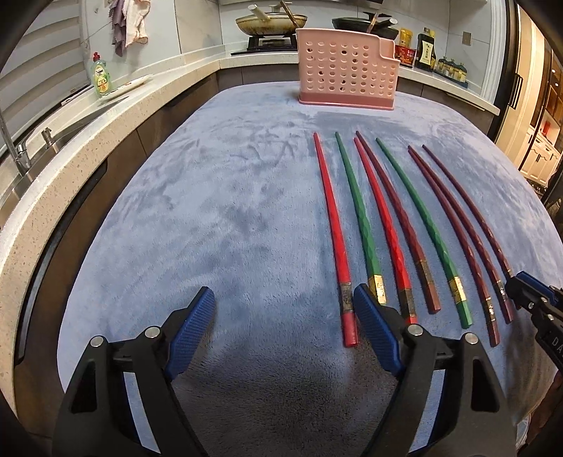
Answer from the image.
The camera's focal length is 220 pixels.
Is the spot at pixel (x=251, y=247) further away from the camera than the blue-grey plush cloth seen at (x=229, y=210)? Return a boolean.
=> false
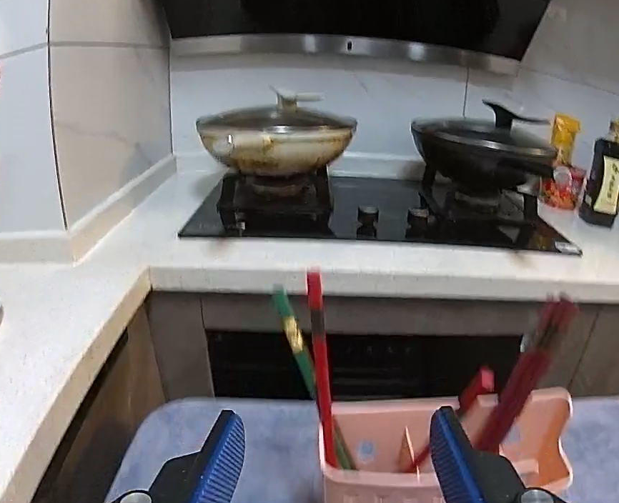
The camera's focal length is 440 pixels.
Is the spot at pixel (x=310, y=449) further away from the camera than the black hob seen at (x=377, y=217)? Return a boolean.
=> false
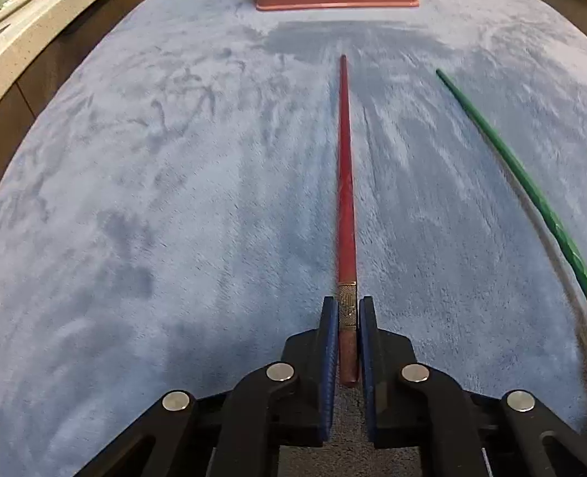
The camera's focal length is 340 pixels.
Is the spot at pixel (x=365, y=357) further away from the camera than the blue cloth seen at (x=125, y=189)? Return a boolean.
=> false
